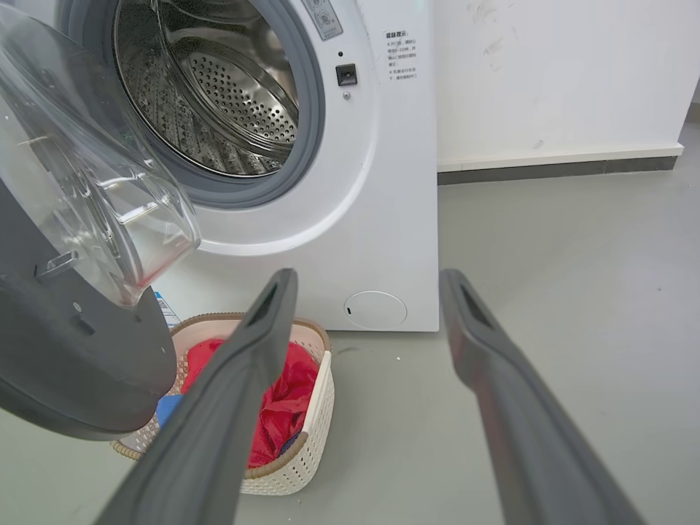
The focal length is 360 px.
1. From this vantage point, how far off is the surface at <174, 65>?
That's 78.8 centimeters.
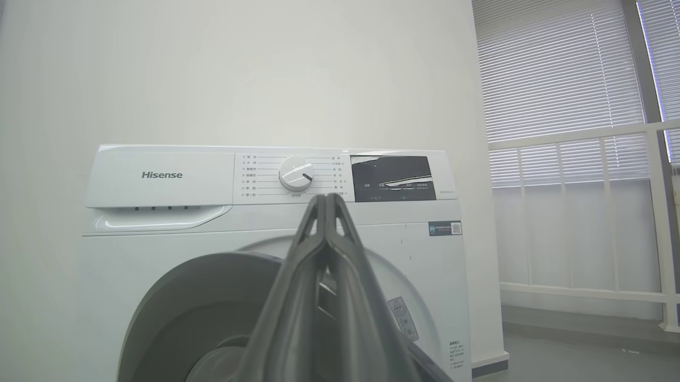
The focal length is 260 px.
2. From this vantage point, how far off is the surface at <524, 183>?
That's 182.6 centimeters.
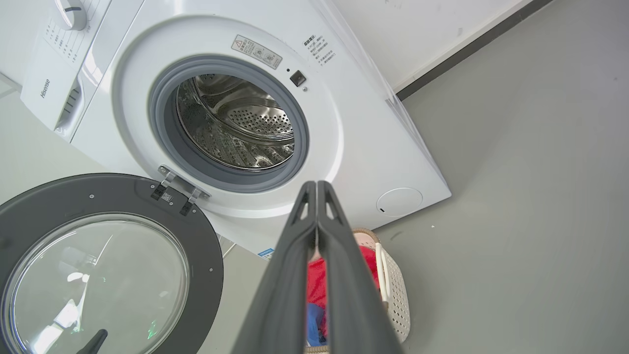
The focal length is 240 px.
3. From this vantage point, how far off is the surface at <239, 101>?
That's 87.2 centimeters.
